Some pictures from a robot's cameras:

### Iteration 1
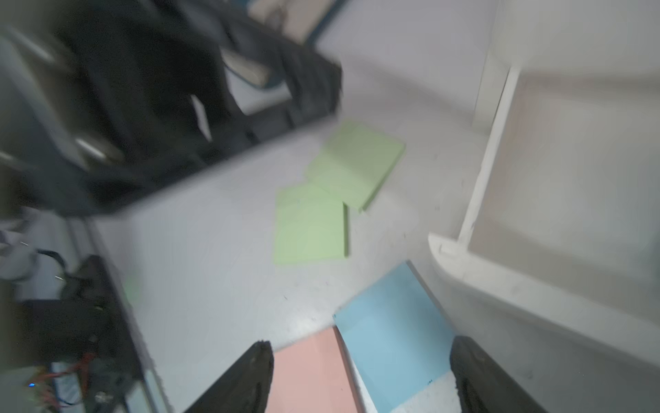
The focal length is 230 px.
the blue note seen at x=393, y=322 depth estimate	186 mm

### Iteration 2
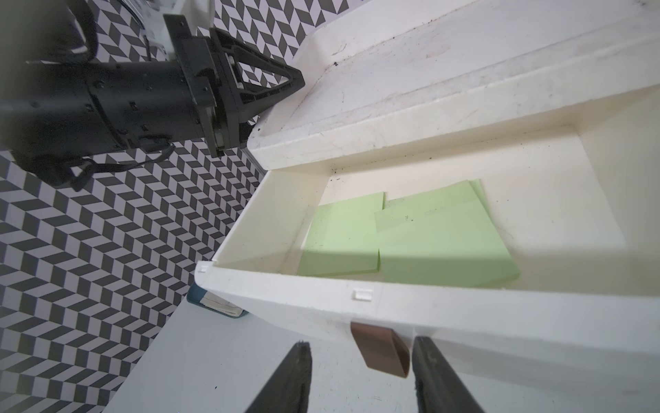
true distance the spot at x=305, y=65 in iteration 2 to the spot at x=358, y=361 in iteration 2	346 mm
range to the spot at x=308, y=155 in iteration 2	178 mm
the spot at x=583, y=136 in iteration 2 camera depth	151 mm
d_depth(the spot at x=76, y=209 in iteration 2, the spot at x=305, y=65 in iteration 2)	167 mm
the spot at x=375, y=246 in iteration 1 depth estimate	209 mm
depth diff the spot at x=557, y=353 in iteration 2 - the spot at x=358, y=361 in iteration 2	-222 mm
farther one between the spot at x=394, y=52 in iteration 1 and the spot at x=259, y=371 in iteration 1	The spot at x=394, y=52 in iteration 1
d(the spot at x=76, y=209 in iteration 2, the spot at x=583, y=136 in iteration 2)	729 mm
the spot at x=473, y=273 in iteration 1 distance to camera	111 mm
